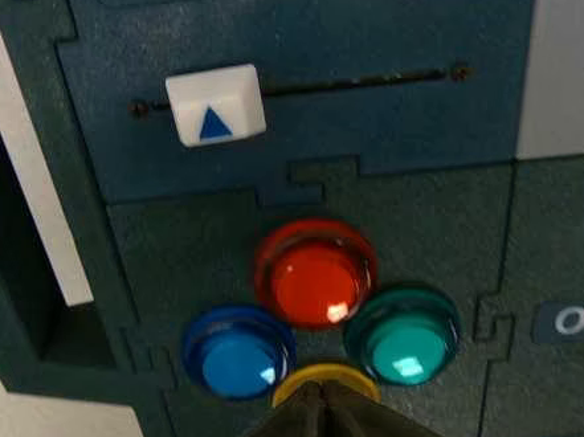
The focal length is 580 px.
Which side of the blue triangle, right or left, should a spoon go if it must sit between the blue triangle and the red button seen at (315, 257) in the picture?
Right.
Is it untrue that the red button seen at (315, 257) is not left of the blue triangle?
No.
If y grows downward from the top of the photo, does the red button seen at (315, 257) have a smaller y than the blue button seen at (237, 347)?
Yes.
Rotate this image 180 degrees: would the red button seen at (315, 257) then appear lower than the blue button seen at (237, 347)?
Yes.
